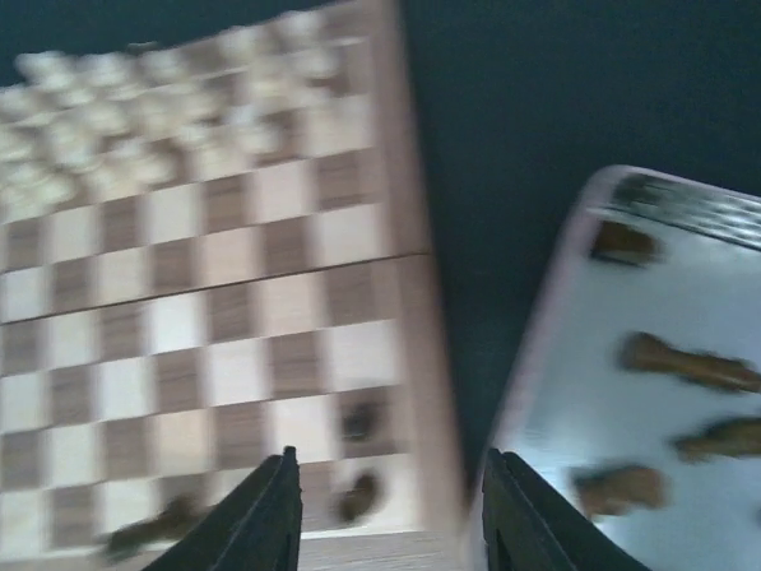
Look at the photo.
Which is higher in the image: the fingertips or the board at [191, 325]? The board at [191, 325]
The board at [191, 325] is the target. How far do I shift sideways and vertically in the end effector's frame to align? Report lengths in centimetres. 9.7 centimetres to the left / 4.4 centimetres down
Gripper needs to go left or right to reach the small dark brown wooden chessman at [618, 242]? Right
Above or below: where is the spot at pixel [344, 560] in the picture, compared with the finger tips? Below
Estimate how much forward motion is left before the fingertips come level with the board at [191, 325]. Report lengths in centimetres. About 14.5 centimetres
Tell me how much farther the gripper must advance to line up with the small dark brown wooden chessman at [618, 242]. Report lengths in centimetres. About 14.0 centimetres
